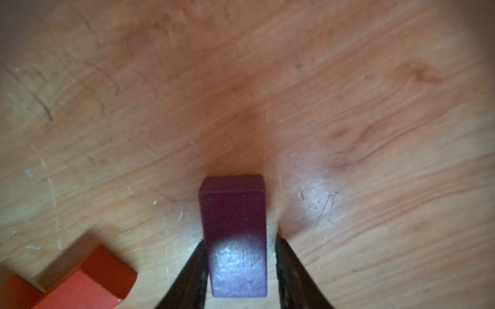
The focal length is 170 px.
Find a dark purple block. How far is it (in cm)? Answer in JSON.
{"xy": [232, 203], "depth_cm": 7.4}
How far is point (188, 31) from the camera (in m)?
0.071
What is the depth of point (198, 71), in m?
0.075
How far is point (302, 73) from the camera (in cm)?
7.4
